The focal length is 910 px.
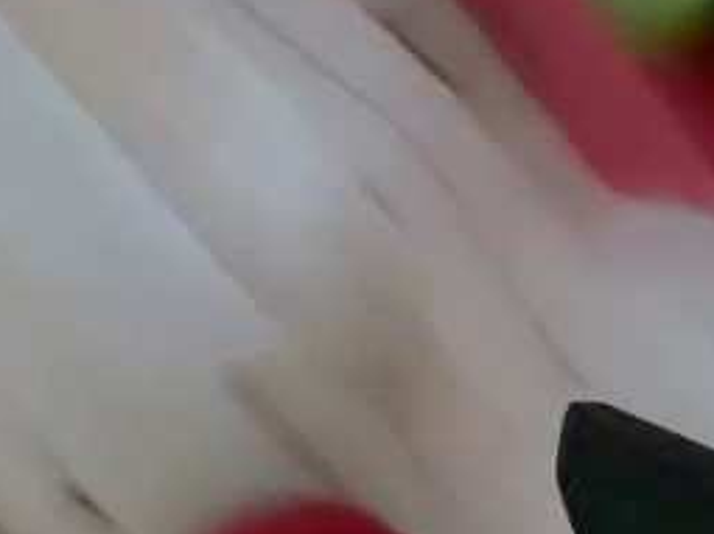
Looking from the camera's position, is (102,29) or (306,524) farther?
(102,29)

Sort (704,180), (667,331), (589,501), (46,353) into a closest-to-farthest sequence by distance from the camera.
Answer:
(589,501) < (704,180) < (46,353) < (667,331)

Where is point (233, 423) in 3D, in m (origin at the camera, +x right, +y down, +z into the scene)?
(-0.035, 0.043, 0.250)

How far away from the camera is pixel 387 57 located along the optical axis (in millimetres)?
261

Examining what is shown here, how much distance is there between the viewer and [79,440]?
9.63 inches

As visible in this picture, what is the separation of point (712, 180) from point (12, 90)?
0.177 m

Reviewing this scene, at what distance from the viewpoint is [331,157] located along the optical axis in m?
0.258

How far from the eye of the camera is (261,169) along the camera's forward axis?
255mm

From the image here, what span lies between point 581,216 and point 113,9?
142mm

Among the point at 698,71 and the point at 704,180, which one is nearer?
the point at 704,180

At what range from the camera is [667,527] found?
0.306 ft

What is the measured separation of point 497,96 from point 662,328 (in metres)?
0.077

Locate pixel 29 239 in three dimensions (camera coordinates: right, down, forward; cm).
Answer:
(-9.2, -0.8, 24.6)

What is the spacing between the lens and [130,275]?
9.80 inches

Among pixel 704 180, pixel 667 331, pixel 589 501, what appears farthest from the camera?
pixel 667 331

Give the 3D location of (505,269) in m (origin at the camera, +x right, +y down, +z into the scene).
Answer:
(0.039, 0.001, 0.263)

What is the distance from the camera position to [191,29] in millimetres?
255

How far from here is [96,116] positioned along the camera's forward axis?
9.84 inches

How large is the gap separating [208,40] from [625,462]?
0.623 feet

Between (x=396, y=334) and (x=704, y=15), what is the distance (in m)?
0.107

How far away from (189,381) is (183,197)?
5.2cm

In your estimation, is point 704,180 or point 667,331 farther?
point 667,331

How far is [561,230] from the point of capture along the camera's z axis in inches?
10.44
